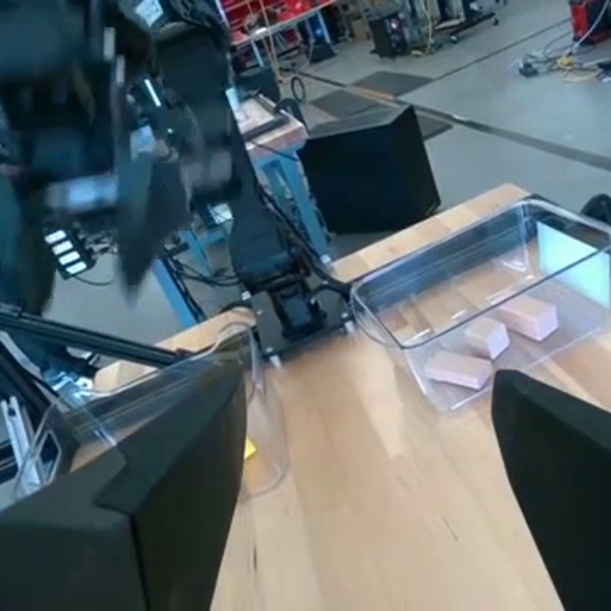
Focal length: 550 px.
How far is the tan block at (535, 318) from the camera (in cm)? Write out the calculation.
Physical span: about 5.8 cm
Edge pixels: (503, 306), (556, 327)
Span in the image = sqrt((556 - 503)^2 + (327 - 306)^2) = 57 px
Depth = focal length * physical span / span in the image = 550 * 5.8 / 57 = 56.0 cm
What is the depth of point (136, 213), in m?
0.282
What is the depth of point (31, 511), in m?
0.053
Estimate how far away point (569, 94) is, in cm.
353.4
